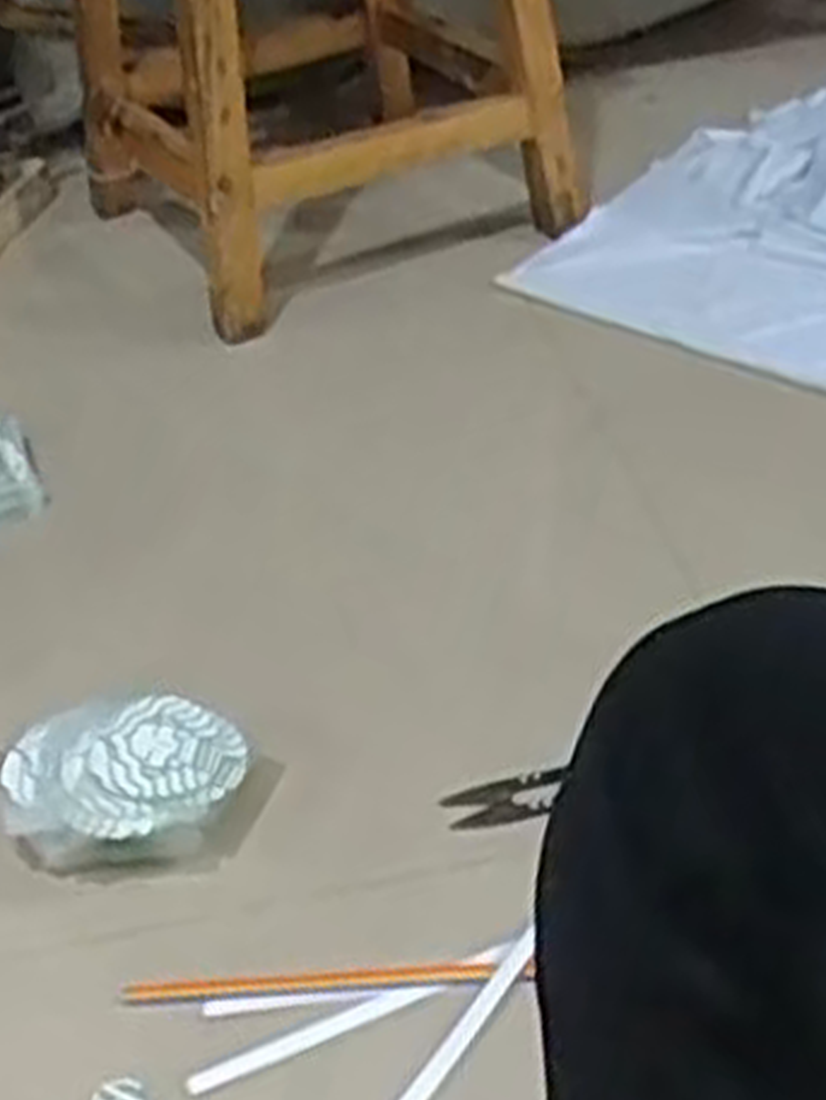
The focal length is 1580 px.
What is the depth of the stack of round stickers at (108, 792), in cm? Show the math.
Endpoints: (0, 795), (251, 763)
True size ≈ 13.2 cm
Size in pixels = √((251 − 0)² + (795 − 763)²) = 253 px
Distance = focal length × true size ÷ size in pixels = 1580 × 13.2 ÷ 253 = 82.4 cm
